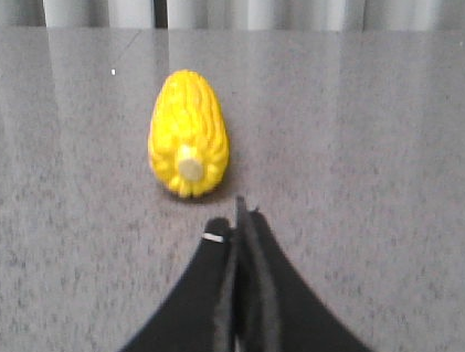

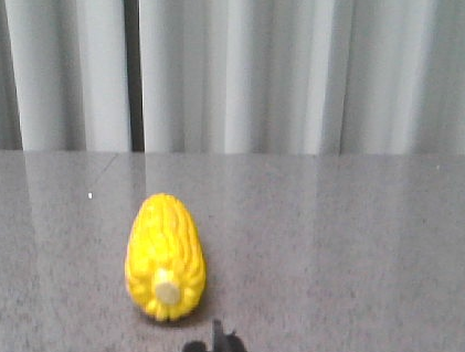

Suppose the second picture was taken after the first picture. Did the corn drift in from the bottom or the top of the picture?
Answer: the top
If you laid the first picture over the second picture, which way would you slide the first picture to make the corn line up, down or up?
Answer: down
